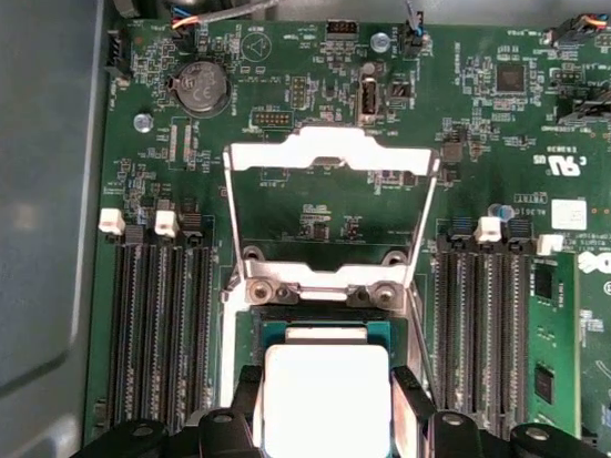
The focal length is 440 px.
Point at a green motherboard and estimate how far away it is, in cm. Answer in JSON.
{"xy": [532, 333], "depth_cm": 15.9}
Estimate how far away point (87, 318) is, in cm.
17.1
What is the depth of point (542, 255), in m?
0.15
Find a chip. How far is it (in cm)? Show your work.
Position in the image: (510, 74)
Edges: (510, 64), (510, 92)
Span in the image = 92 − 64 = 28 px
Physical span ≈ 1.1 cm
Depth = focal length × physical span / span in the image = 440 × 1.1 / 28 = 17.3 cm
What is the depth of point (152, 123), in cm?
17.8
